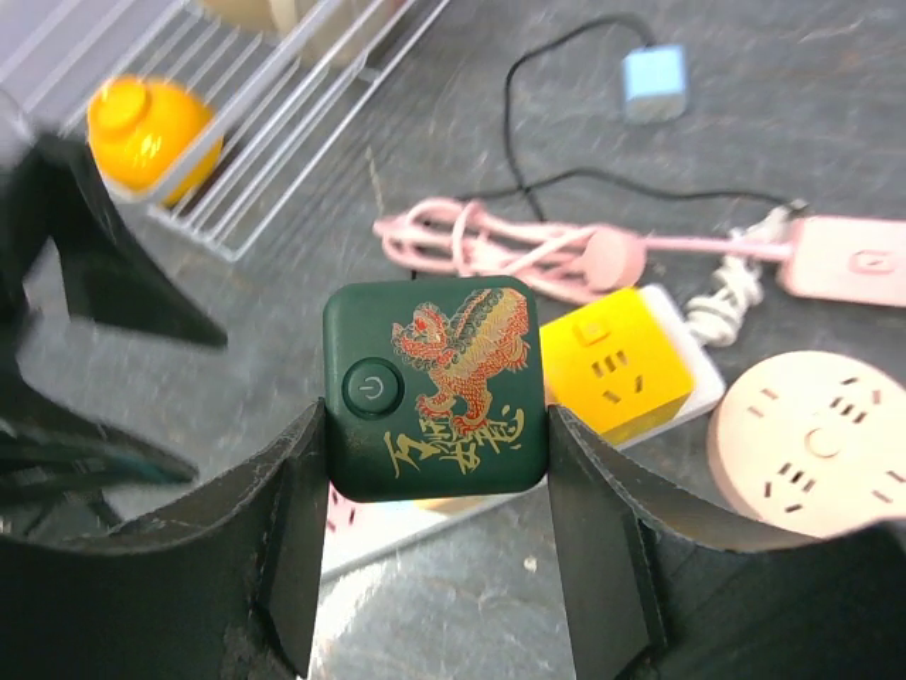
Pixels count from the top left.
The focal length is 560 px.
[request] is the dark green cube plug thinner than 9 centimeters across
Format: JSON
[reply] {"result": true}
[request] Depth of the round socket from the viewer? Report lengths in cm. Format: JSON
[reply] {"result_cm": 27.9}
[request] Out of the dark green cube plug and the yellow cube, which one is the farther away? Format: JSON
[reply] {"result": "yellow cube"}
